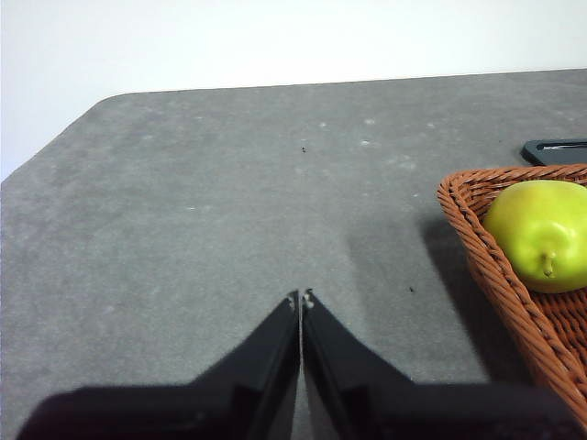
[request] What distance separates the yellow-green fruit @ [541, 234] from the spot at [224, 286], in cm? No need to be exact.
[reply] 21
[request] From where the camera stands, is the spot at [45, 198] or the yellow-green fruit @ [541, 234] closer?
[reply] yellow-green fruit @ [541, 234]
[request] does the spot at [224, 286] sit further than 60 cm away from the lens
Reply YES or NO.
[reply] NO
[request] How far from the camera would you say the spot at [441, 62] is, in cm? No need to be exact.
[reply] 73
